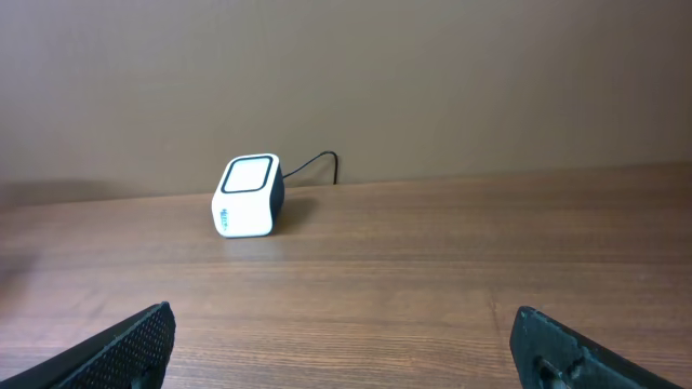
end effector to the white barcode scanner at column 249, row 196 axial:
38.0 centimetres
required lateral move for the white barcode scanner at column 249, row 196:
Left
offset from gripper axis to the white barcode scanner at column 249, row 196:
Left: 13.6 centimetres; down: 14.0 centimetres
